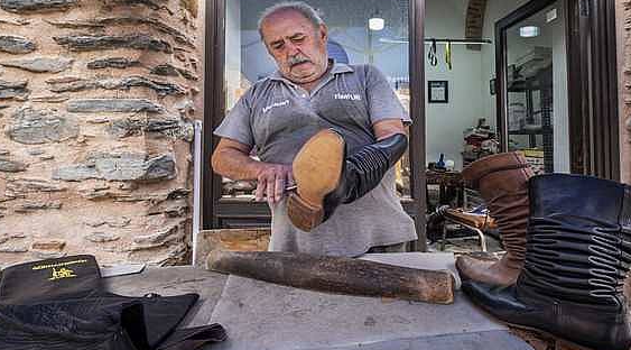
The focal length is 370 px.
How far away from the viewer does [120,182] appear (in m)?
1.42

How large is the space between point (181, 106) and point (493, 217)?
138cm

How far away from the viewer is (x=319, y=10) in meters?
2.04

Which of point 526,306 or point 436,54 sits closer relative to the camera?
point 526,306

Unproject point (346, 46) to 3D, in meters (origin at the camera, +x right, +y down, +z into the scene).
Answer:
(0.18, -0.72, 2.07)

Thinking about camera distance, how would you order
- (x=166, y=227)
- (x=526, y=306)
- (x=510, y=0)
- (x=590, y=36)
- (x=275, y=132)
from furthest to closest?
1. (x=510, y=0)
2. (x=590, y=36)
3. (x=166, y=227)
4. (x=275, y=132)
5. (x=526, y=306)

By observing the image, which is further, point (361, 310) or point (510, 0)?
point (510, 0)

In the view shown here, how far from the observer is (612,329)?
0.51m

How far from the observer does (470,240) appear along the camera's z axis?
3829 mm

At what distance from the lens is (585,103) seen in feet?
6.63

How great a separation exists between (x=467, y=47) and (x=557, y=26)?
3.17 m

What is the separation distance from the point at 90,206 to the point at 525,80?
11.1ft

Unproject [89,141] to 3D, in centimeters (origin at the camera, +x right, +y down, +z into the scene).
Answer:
(-88, -13, 142)

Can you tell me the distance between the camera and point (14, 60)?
4.58 ft

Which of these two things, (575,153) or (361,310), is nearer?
(361,310)

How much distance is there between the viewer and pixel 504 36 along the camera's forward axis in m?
3.13

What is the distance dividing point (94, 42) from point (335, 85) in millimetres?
959

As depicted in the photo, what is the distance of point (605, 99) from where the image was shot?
1.92 m

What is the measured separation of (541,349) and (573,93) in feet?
6.83

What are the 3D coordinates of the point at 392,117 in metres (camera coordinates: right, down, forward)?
(0.26, -0.20, 1.26)

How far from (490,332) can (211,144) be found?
165cm

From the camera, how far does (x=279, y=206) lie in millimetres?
1242

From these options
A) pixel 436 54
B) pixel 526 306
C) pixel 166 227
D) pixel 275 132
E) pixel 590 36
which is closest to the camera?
pixel 526 306
